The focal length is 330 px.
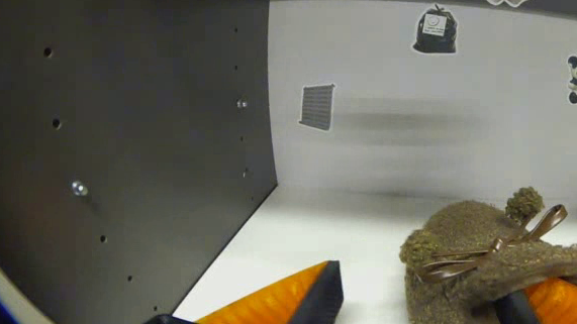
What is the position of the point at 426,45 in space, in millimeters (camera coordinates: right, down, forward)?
(116, -116, 245)

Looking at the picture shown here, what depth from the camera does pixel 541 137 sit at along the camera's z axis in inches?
9.43

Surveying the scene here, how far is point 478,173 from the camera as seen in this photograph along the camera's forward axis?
284 mm

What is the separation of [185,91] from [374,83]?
0.559 feet

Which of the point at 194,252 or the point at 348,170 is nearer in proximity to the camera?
the point at 194,252

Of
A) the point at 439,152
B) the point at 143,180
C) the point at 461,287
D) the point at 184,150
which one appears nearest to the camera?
the point at 461,287

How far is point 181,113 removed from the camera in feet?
0.68

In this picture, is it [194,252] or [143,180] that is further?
[194,252]

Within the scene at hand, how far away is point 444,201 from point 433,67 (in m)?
0.16

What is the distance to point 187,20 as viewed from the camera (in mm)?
190

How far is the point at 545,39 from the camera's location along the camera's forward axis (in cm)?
19.5

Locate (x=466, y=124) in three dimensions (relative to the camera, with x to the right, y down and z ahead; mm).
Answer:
(164, -38, 265)

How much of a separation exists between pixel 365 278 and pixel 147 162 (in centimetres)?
17.4

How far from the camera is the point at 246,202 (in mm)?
308

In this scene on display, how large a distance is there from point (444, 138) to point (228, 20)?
23.0 centimetres

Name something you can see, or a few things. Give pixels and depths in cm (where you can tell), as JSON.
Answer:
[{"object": "shoe cabinet", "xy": [102, 84]}, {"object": "shelf", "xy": [334, 245], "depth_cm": 27.0}, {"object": "stickers", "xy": [434, 29], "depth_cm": 23.6}]

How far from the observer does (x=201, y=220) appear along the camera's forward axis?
24.1 cm

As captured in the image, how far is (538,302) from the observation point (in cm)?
8.3
